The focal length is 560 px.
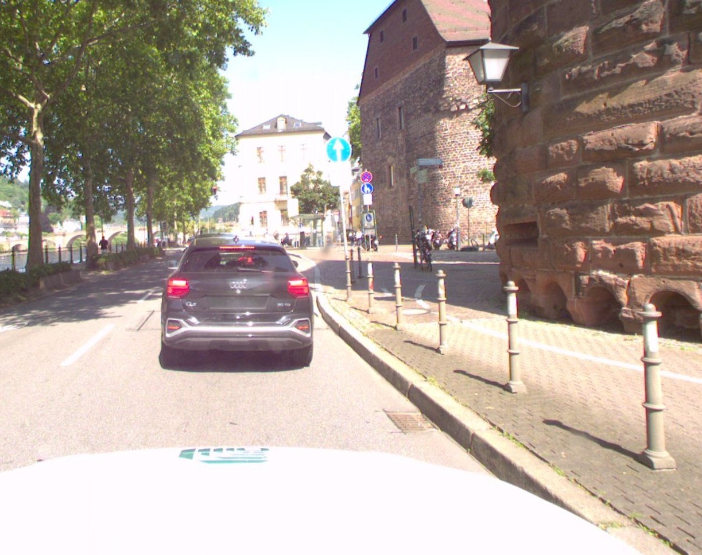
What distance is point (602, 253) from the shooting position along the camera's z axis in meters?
7.47

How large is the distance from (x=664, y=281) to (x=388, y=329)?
9.99 ft

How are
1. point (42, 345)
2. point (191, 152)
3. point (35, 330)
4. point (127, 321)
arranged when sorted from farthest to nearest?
point (191, 152), point (127, 321), point (35, 330), point (42, 345)

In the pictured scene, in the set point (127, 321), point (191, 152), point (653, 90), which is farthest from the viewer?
point (191, 152)

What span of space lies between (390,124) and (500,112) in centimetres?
4278

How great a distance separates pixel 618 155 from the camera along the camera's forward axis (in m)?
7.20

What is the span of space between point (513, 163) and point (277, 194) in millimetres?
61049

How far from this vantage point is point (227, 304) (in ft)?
19.4

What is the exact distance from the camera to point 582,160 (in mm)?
7583

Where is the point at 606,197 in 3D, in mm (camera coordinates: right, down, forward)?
(2829, -960, 7385)

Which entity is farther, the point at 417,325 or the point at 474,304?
the point at 474,304

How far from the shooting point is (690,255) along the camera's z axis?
6774 millimetres

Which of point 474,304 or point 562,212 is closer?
point 562,212

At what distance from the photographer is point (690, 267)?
680 cm

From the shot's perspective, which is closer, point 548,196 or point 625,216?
point 625,216

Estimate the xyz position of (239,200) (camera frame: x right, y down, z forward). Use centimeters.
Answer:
(-1433, -947, 6796)

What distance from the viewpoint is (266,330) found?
6.01 m

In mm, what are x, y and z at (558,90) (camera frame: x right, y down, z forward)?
(2491, -2364, 7776)

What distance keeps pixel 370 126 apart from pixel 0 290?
4615 centimetres

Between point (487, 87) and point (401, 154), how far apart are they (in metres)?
41.5

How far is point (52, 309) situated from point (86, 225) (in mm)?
16279

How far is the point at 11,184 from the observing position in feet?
89.6

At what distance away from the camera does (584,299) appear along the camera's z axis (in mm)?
7877
